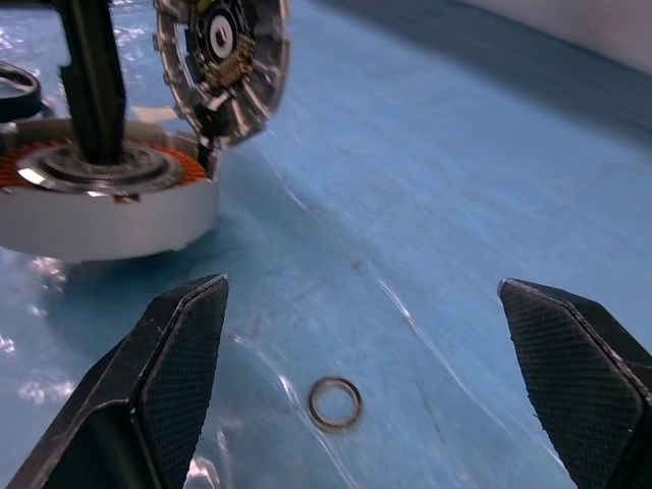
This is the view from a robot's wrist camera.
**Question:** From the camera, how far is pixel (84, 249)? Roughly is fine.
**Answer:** approximately 14cm

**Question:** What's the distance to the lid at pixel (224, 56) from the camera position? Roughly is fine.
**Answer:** approximately 15cm

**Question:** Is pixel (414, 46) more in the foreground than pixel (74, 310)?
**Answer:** nope

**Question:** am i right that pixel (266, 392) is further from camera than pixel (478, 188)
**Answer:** nope

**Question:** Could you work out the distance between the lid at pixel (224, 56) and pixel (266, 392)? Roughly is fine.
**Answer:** approximately 13cm

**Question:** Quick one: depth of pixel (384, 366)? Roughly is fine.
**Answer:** approximately 16cm

